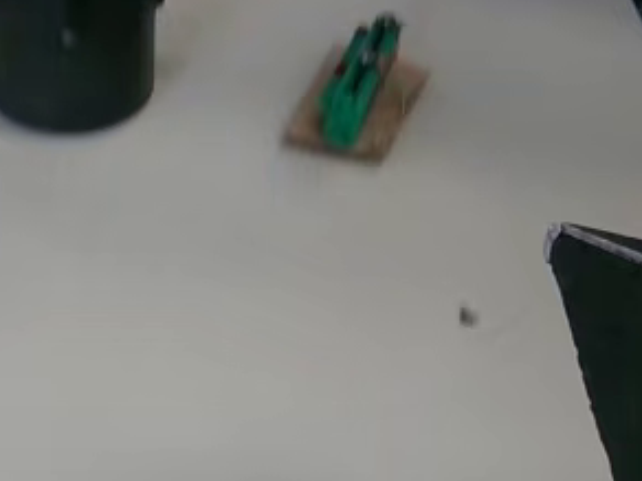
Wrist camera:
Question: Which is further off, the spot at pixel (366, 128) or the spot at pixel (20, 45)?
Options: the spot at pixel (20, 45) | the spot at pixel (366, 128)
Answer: the spot at pixel (366, 128)

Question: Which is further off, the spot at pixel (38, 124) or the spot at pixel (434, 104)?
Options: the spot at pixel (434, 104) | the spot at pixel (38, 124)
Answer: the spot at pixel (434, 104)

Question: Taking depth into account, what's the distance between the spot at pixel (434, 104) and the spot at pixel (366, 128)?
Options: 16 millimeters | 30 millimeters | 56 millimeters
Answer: 30 millimeters

